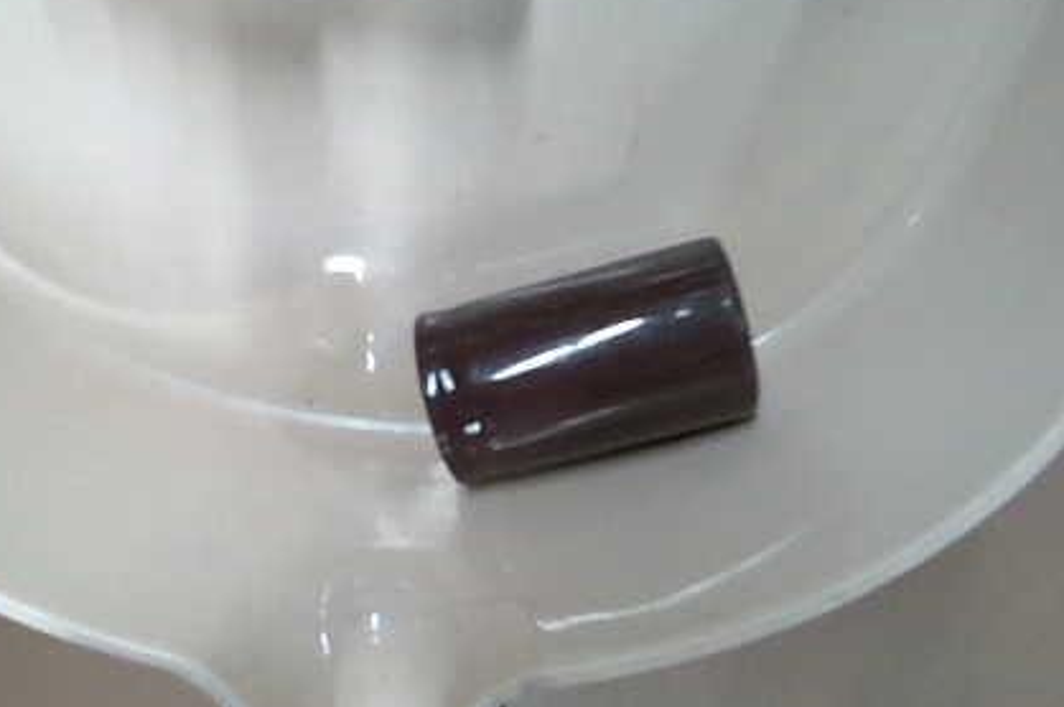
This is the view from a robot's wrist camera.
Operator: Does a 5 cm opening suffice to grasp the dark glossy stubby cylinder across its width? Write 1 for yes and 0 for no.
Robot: 1
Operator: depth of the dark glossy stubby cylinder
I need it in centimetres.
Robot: 16.6
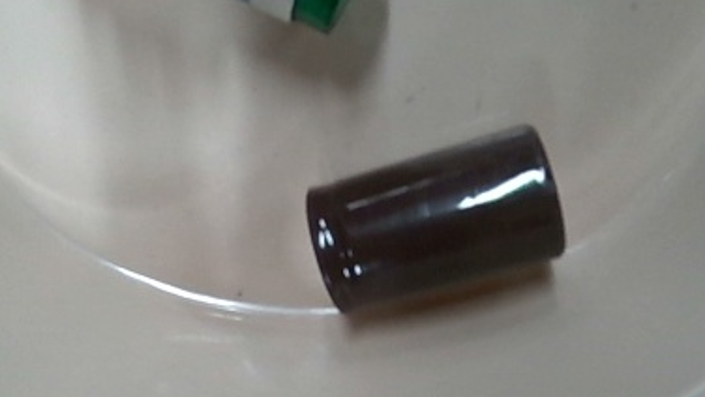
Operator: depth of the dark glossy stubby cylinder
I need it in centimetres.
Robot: 17.1
